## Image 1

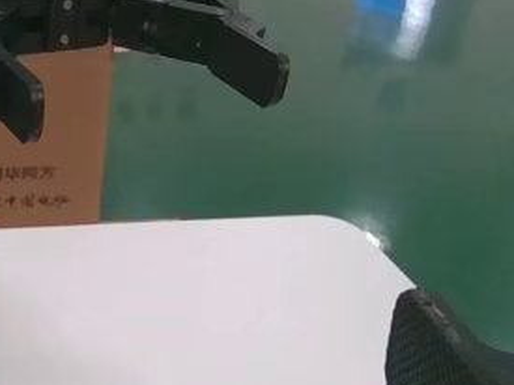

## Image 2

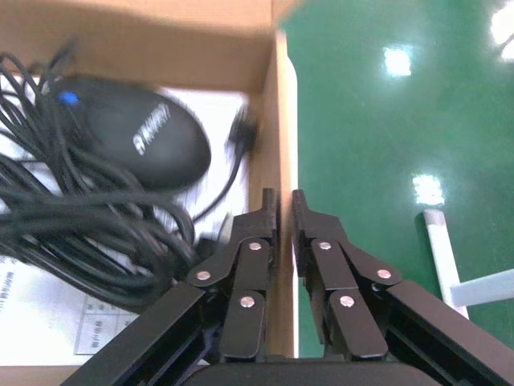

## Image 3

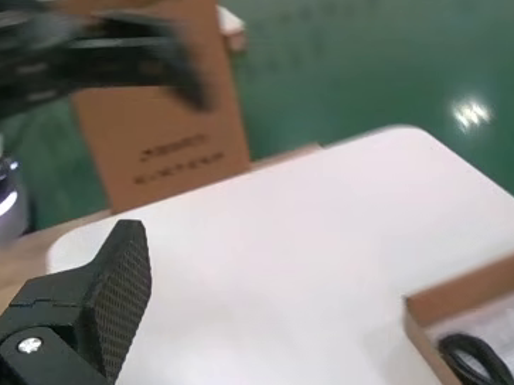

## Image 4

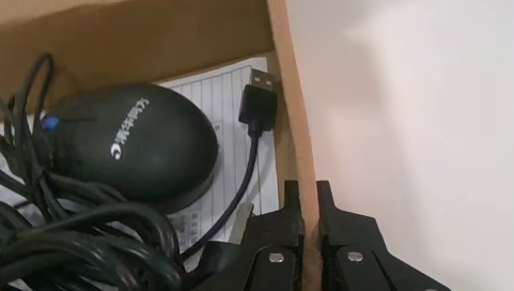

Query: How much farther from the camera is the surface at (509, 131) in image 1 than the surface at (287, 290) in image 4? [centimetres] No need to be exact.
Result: 352
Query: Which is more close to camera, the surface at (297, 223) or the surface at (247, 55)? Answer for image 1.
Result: surface at (247, 55)
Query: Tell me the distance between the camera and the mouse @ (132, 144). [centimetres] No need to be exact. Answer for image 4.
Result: 19
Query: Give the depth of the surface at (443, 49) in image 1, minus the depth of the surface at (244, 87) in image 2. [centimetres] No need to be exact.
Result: 423
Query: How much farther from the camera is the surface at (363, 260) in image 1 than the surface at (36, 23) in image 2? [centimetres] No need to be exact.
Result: 73
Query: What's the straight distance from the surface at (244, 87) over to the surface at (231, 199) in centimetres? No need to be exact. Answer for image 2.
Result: 9
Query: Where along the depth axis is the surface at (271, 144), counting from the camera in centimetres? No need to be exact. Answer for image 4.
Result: 22
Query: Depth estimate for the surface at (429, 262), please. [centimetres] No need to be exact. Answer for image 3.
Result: 69
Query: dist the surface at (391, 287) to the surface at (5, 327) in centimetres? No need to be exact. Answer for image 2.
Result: 20
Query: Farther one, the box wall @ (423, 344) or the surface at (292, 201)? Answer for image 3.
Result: surface at (292, 201)
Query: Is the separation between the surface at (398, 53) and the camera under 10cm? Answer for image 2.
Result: No
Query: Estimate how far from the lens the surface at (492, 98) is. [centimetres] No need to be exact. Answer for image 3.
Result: 264
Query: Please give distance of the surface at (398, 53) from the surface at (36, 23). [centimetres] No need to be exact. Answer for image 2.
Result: 31
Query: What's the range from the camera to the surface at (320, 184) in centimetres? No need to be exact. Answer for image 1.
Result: 306
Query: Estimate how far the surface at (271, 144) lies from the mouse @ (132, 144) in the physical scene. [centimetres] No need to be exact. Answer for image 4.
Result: 6
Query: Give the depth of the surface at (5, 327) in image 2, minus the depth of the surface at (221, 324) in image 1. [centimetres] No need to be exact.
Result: -63
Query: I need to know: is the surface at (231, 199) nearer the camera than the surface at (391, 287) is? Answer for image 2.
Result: No
